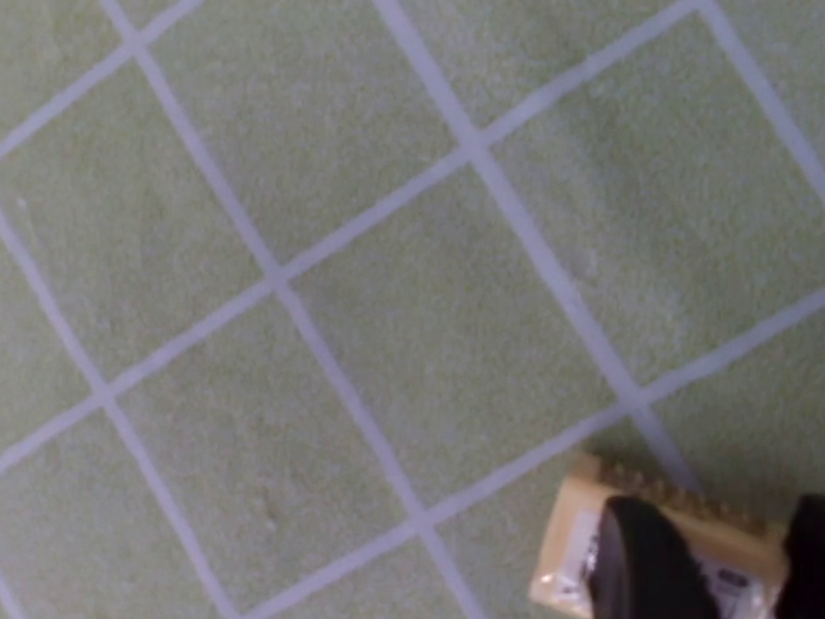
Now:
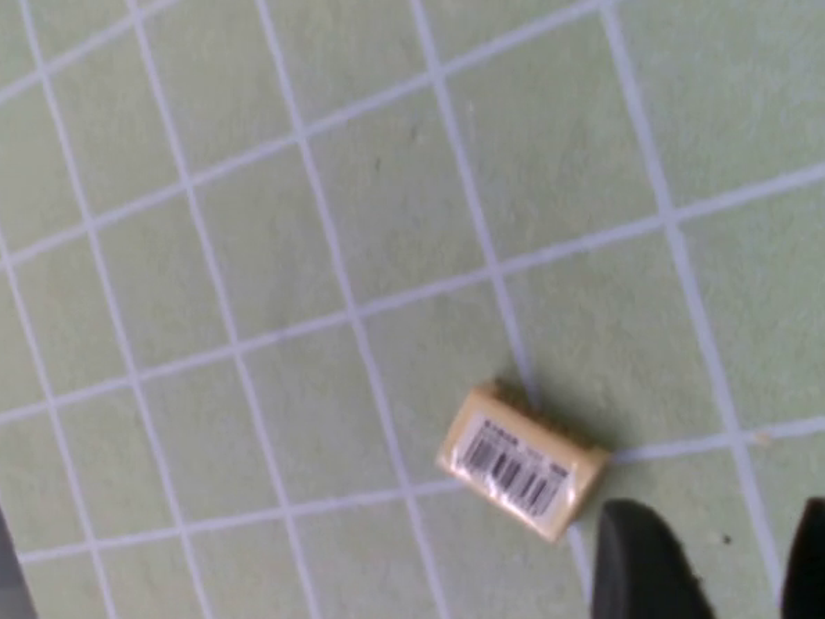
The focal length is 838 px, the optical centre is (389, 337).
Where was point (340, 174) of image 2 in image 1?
out of view
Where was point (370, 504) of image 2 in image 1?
out of view
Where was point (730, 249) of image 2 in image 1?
[353, 296]
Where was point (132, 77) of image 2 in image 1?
out of view
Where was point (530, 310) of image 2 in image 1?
[157, 431]
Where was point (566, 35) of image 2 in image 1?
[105, 95]
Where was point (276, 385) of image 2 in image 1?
out of view
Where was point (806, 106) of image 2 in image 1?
[381, 114]
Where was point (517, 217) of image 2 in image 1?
[112, 321]
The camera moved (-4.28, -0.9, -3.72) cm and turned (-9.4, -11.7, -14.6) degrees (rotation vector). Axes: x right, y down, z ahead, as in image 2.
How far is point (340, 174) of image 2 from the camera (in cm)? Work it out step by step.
In image 1: out of view, so can't triangulate
Depth by eye ~ 21.4 cm
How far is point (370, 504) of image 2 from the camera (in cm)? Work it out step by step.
In image 1: out of view, so can't triangulate
Depth by eye ~ 22.4 cm
